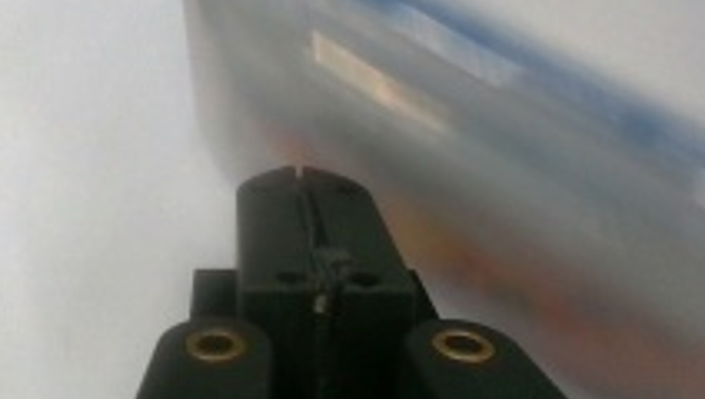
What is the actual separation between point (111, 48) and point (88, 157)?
2.7 cm

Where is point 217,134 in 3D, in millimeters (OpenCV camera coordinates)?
(-26, -12, 135)

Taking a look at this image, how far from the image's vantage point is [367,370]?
0.262ft

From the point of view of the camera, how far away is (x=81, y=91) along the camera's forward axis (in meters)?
0.141

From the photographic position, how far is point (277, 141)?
135 mm

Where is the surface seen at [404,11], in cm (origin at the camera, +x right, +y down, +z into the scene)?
(1.0, -4.1, 16.1)

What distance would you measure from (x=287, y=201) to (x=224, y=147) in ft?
0.134

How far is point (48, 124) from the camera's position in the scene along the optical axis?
13.6 cm

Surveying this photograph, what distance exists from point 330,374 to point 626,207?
8.1 cm

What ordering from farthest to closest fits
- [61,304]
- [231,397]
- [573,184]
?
[573,184] → [61,304] → [231,397]

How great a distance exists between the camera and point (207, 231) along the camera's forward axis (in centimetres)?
13.2

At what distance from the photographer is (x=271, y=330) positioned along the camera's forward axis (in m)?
0.079

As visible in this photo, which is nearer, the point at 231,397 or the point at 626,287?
the point at 231,397

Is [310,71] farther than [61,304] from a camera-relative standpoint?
Yes

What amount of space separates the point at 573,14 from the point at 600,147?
0.132ft

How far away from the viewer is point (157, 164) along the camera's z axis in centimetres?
13.7

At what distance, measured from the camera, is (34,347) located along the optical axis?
117mm

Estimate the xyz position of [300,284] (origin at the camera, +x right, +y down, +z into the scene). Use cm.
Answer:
(-0.6, 0.9, 8.0)

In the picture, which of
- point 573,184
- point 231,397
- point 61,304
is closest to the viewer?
point 231,397

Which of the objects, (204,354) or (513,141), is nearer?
(204,354)

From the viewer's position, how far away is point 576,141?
148 mm

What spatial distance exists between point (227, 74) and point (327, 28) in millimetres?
23
